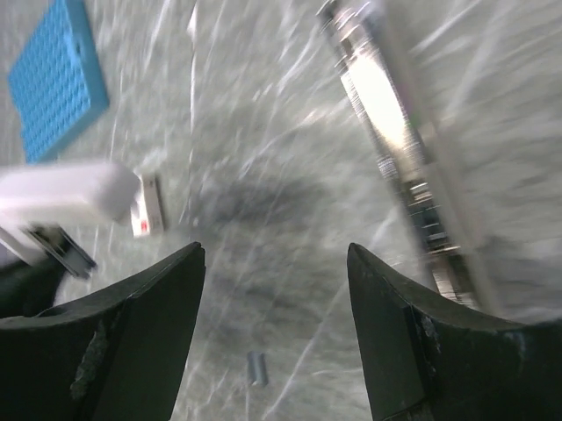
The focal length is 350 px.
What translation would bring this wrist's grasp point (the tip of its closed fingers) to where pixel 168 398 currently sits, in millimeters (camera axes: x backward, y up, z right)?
(43, -41, -32)

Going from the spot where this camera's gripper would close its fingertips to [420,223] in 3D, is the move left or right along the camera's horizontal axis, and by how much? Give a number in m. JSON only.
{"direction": "right", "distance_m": 0.068}

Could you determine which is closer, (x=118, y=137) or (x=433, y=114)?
(x=433, y=114)

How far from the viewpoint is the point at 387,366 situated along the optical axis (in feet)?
0.290

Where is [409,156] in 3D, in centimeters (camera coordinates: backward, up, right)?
(-16.4, 2.5, 5.8)

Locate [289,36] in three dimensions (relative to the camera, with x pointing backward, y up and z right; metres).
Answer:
(-0.225, 0.113, 0.001)

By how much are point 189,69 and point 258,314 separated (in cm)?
20.6

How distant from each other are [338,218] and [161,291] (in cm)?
14.0

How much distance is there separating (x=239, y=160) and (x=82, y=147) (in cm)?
25.3

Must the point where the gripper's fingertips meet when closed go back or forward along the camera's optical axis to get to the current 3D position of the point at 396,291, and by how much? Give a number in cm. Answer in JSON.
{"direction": "back", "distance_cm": 5.8}

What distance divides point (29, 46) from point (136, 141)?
0.216 metres

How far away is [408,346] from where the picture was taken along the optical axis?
0.073 m

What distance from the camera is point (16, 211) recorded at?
0.173m

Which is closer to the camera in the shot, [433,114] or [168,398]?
[168,398]

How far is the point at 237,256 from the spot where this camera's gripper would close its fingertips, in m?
0.134

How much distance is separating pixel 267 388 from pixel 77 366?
9.67 inches

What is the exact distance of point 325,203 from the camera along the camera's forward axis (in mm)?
224

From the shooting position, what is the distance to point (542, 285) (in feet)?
0.530

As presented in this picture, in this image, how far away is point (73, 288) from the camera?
0.473 metres

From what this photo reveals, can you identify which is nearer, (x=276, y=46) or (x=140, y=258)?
(x=276, y=46)

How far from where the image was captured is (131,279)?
0.332ft

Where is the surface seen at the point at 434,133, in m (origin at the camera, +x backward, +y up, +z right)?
(-0.181, 0.039, 0.077)

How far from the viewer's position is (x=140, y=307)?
8.6 cm

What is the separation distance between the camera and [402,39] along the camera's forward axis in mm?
184

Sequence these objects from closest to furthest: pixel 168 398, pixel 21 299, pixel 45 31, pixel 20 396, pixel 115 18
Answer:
1. pixel 20 396
2. pixel 168 398
3. pixel 21 299
4. pixel 115 18
5. pixel 45 31

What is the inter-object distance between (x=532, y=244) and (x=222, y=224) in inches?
8.19

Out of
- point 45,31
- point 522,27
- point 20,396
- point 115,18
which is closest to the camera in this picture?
point 20,396
